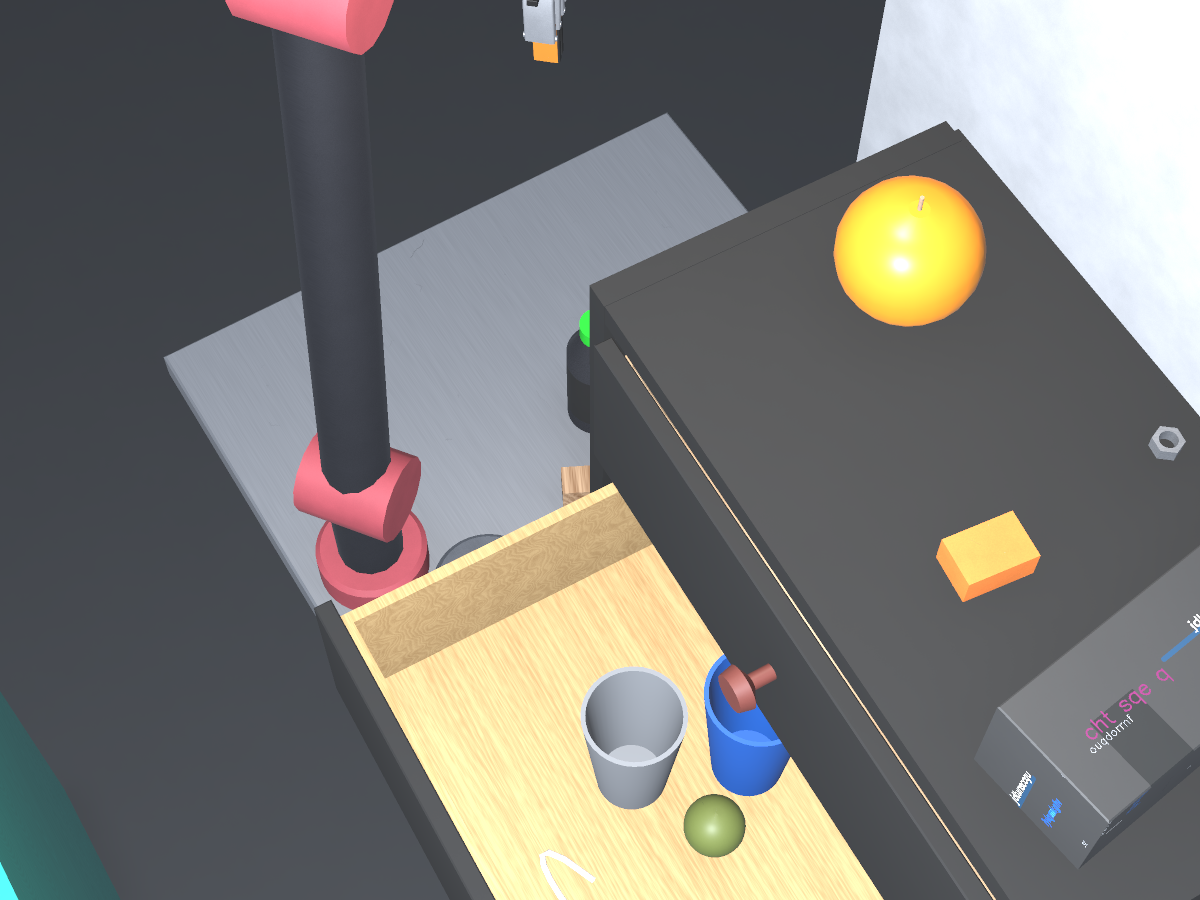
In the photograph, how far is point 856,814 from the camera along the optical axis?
1078mm

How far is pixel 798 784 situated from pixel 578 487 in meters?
0.37

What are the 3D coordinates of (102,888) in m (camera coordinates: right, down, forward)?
(-0.479, 0.423, 1.893)

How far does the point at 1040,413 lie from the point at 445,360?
0.68 meters

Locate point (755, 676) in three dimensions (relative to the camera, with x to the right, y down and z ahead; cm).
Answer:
(8.7, 12.6, 109.7)

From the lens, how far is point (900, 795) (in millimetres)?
1001

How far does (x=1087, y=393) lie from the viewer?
1100mm

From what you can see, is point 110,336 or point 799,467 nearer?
point 799,467

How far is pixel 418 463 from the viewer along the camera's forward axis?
56.94 inches

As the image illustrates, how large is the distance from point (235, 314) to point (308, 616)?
0.44 metres

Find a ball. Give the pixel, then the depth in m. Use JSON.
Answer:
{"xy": [714, 825], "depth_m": 1.236}

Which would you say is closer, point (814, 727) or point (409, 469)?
point (814, 727)

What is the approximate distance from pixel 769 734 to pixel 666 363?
12.27 inches

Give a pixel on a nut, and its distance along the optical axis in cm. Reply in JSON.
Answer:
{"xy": [1170, 436], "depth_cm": 108.1}

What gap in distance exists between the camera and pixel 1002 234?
3.790 ft

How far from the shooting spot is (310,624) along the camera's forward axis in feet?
7.50

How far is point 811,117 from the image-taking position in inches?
105.13

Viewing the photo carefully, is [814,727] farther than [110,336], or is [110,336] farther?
[110,336]

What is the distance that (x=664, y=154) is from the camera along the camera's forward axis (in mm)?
1767
